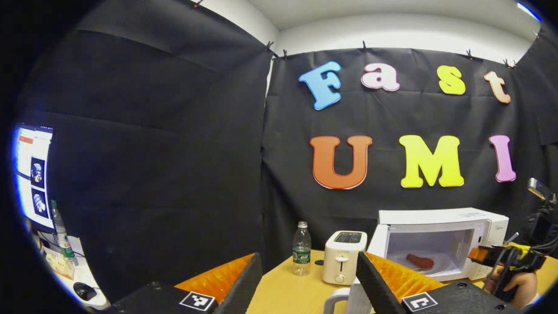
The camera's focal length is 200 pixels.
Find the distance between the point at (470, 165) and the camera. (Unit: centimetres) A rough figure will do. 60
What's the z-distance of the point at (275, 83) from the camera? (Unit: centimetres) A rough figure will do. 112
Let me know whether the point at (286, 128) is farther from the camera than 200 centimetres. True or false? false
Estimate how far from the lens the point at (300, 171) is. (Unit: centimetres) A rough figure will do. 96
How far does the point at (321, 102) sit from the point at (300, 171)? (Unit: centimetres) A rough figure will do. 44
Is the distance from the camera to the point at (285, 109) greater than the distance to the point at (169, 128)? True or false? true
